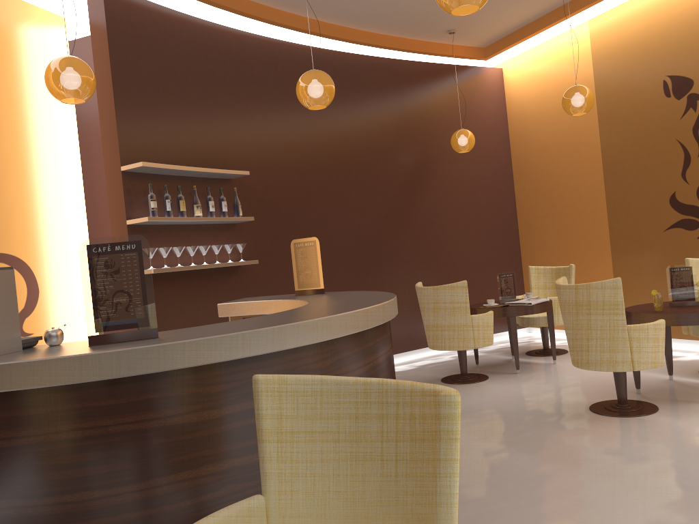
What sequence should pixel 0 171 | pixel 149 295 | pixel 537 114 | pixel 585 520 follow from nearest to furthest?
pixel 149 295 → pixel 585 520 → pixel 0 171 → pixel 537 114

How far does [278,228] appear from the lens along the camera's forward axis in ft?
21.2

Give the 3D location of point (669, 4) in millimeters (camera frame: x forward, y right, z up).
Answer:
(6320, 3346, 2691)

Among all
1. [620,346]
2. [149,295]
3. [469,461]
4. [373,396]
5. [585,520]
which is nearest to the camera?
[373,396]

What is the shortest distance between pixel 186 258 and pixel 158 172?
805 millimetres

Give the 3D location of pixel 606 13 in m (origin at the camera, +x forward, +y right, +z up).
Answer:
(7.00, 2.97, 2.88)

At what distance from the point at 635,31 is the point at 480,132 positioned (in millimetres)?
2265

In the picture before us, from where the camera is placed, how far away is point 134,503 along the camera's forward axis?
217 centimetres

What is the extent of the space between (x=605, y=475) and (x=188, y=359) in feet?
8.01

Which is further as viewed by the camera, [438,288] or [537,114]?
[537,114]

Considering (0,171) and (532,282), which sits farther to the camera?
(532,282)

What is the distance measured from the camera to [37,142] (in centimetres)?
515

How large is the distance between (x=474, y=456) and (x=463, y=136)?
14.7 feet

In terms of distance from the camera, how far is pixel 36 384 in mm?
2078

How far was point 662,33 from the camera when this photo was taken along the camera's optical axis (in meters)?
6.42

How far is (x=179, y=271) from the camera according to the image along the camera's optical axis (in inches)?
214

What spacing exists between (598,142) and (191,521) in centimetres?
661

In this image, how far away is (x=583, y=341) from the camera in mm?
4394

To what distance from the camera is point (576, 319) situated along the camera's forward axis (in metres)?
4.41

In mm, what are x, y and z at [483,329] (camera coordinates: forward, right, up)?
(5827, 1291, -654)

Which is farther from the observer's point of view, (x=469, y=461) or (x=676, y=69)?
(x=676, y=69)

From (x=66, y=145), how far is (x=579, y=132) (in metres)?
5.80

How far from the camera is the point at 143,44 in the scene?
5.30 metres
